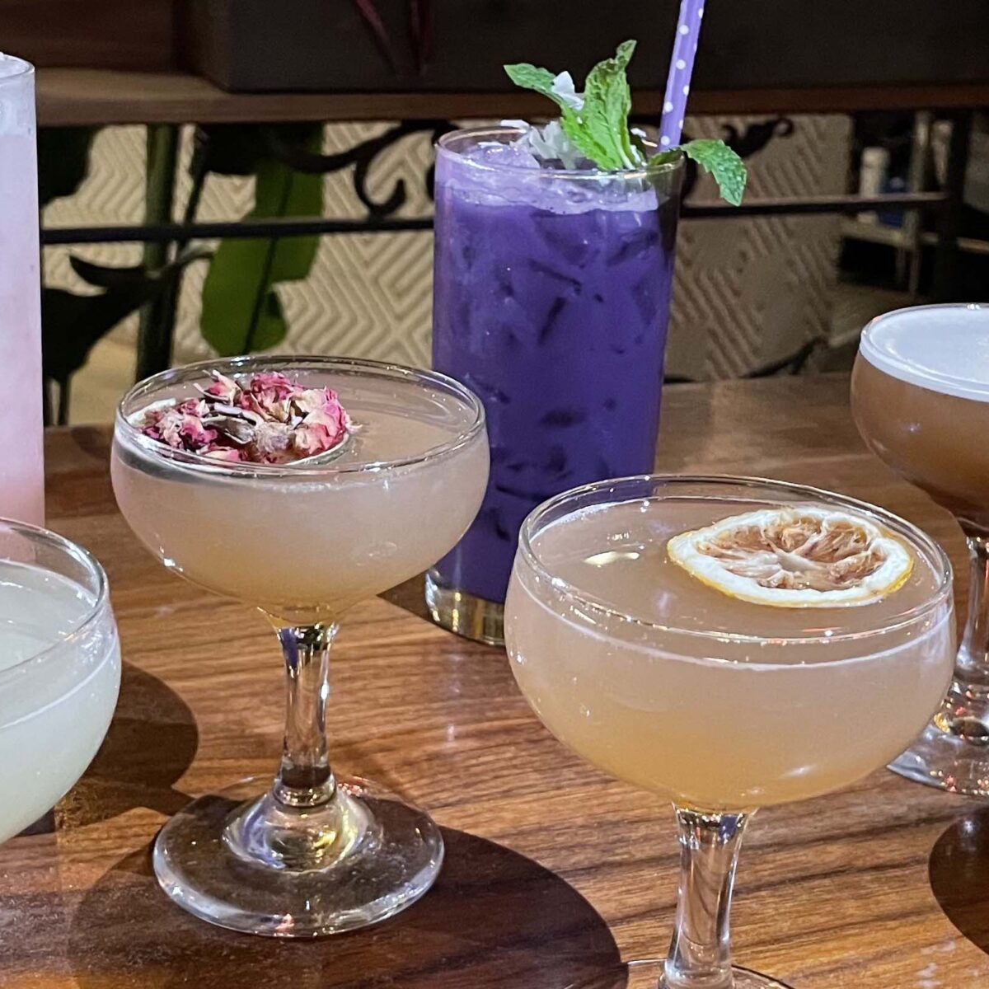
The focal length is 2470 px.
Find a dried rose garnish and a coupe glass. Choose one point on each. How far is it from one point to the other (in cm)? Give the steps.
Dried rose garnish: at (250, 420), depth: about 60.8 cm
Coupe glass: at (303, 593), depth: about 59.8 cm
Difference across the image: about 4.4 cm
Depth difference = 60.8 - 59.8 = 1.0 cm
Distance = sqrt(difference across the image^2 + depth difference^2) = sqrt(4.4^2 + 1.0^2) = 4.5 cm
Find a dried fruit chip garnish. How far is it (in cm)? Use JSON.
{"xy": [795, 557], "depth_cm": 57.8}
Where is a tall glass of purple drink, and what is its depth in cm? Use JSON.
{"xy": [544, 338], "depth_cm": 71.0}
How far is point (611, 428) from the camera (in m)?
0.724
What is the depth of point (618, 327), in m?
0.712
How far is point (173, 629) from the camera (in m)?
0.715
